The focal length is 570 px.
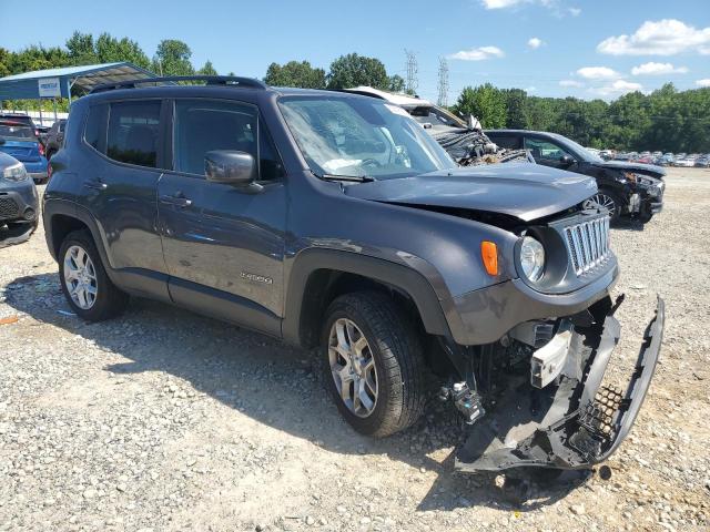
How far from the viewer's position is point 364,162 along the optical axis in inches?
141

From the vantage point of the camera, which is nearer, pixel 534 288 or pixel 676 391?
pixel 534 288

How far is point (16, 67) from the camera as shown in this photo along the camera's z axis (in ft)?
236

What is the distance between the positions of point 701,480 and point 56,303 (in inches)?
219

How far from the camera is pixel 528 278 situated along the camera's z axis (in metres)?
2.64

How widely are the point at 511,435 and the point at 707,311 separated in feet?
12.7

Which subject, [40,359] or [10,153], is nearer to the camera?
[40,359]

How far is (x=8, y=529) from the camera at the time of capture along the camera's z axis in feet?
8.45

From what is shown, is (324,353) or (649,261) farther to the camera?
(649,261)

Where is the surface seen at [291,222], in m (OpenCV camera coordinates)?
(-0.37, -0.25, 3.27)

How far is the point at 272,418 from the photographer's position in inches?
138

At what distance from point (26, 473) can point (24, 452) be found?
22 cm

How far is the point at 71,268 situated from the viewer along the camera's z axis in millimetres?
5160

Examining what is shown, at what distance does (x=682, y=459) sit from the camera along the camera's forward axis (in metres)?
3.08

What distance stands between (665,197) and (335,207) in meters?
16.7

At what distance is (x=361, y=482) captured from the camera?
114 inches

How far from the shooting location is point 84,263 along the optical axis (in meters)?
5.03

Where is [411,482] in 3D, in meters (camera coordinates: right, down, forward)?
(0.28, 1.10, 2.88)

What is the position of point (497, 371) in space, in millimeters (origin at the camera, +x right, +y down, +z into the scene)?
(790, 587, 3152)

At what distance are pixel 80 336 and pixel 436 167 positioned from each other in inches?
129

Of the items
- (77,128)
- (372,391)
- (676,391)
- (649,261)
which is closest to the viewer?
(372,391)

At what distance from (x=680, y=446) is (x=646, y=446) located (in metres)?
0.20

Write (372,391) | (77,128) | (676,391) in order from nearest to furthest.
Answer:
(372,391) < (676,391) < (77,128)
